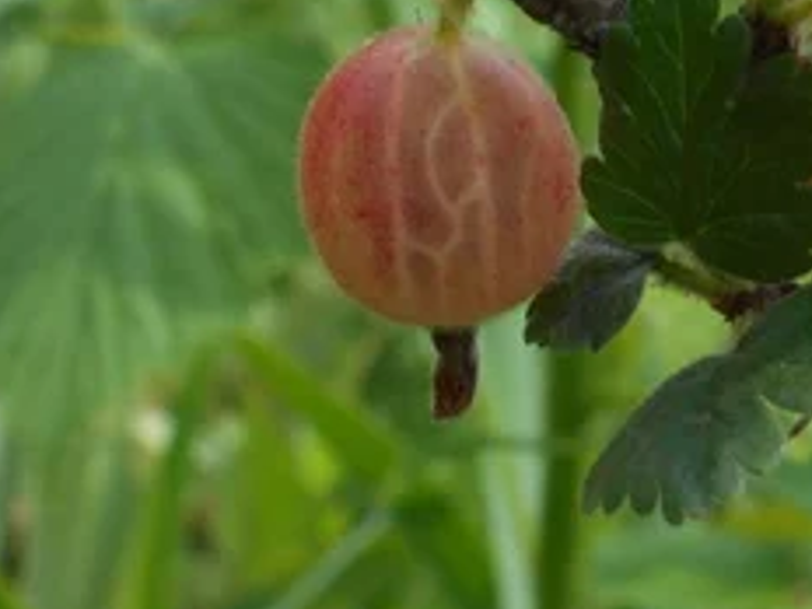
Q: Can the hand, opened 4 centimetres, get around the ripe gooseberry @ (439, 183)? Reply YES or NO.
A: YES
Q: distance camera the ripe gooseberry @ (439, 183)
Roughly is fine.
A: roughly 22 centimetres
